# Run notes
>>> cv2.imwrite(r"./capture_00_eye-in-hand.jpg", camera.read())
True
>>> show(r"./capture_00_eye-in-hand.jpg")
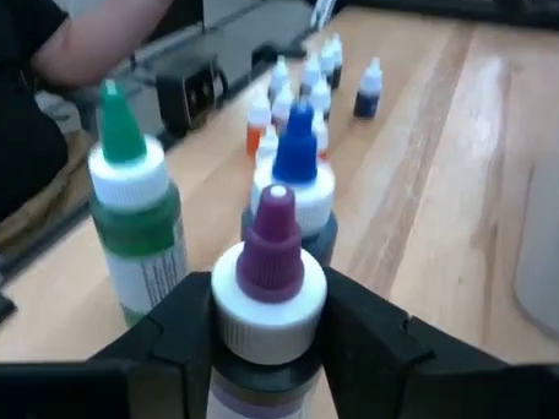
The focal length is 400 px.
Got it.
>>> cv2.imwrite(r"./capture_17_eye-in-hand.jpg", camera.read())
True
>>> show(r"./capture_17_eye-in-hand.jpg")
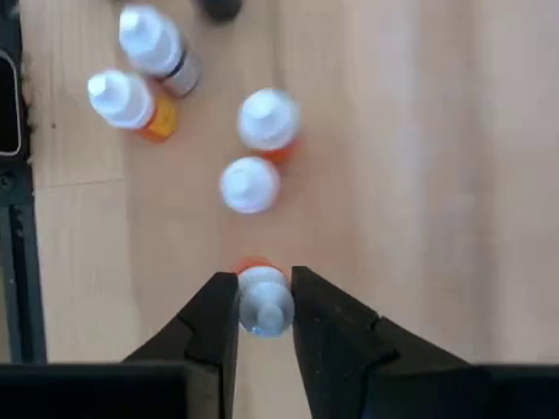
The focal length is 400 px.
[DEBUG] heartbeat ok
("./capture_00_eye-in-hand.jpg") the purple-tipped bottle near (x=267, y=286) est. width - 1.1 cm.
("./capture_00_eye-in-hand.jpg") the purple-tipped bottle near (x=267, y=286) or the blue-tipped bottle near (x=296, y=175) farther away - The blue-tipped bottle.
